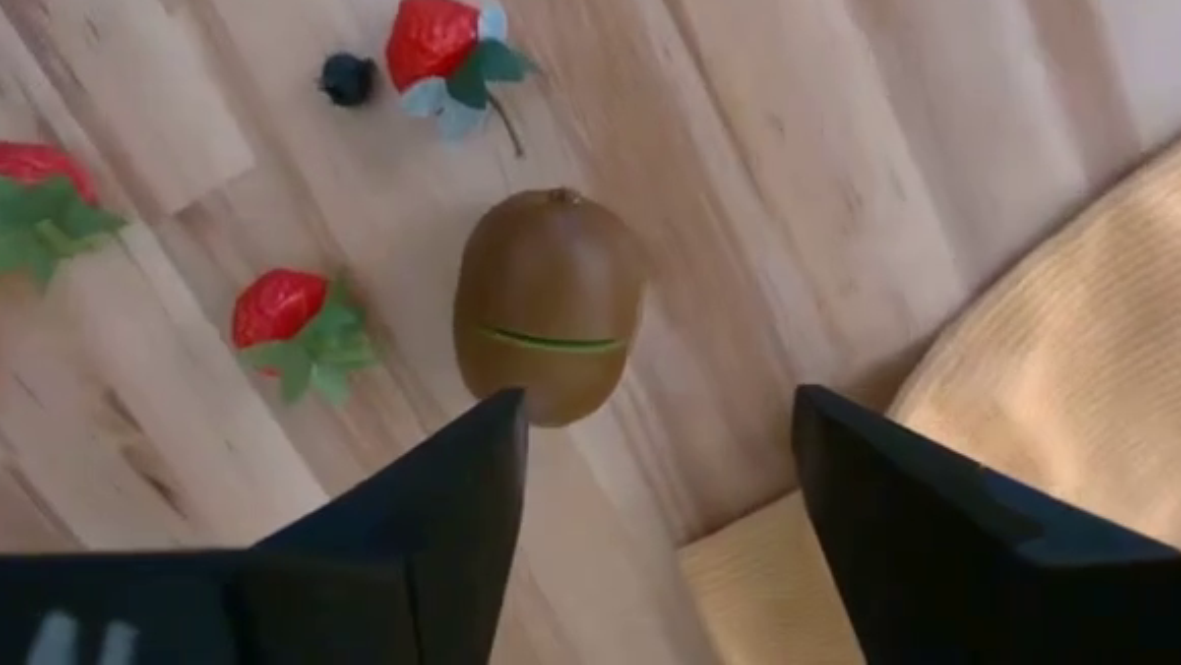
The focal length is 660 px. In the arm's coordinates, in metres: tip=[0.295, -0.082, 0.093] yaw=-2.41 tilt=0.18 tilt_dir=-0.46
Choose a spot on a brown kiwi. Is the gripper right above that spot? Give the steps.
Brown kiwi: pixel (549, 308)
Where the gripper would land: (660, 299)
Offset right in the image: about -0.029 m
Offset up in the image: about 0.006 m
Image right, in the arm's axes = (cos(yaw), sin(yaw)) = (cos(-2.41), sin(-2.41)) = (-0.744, -0.668)
Image up, in the arm's axes = (-sin(yaw), cos(yaw)) = (0.668, -0.744)
Move = offset right * image right + offset up * image up = -0.029 * (-0.744, -0.668) + 0.006 * (0.668, -0.744) = (0.026, 0.015) m
New position = tip + move = (0.295, -0.082) + (0.026, 0.015) = (0.321, -0.067) m
Length of the move = sqrt(0.026^2 + 0.015^2) = 0.030 m
Lined up (within 0.02 m)? 0.030 >= 0.02, so no
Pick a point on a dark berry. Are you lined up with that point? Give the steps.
Dark berry: pixel (346, 78)
Where the gripper would land: (660, 299)
Offset right in the image: about -0.091 m
Offset up in the image: about 0.065 m
Image right, in the arm's axes = (cos(yaw), sin(yaw)) = (cos(-2.41), sin(-2.41)) = (-0.744, -0.668)
Image up, in the arm's axes = (-sin(yaw), cos(yaw)) = (0.668, -0.744)
Move = offset right * image right + offset up * image up = -0.091 * (-0.744, -0.668) + 0.065 * (0.668, -0.744) = (0.111, 0.012) m
New position = tip + move = (0.295, -0.082) + (0.111, 0.012) = (0.406, -0.070) m
Length of the move = sqrt(0.111^2 + 0.012^2) = 0.112 m
Lined up (within 0.02 m)? 0.112 >= 0.02, so no
